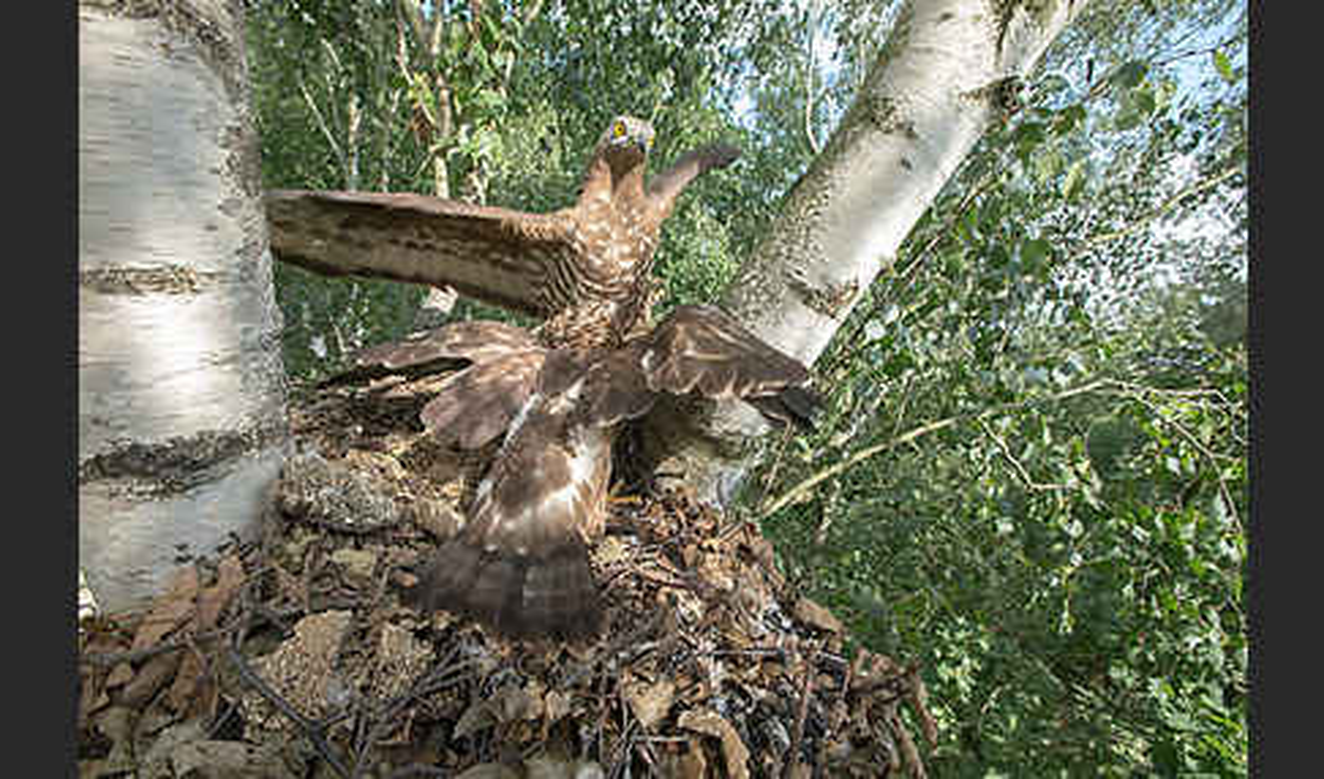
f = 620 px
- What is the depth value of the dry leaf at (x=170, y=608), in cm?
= 54.4
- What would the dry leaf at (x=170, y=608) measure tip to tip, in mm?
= 86
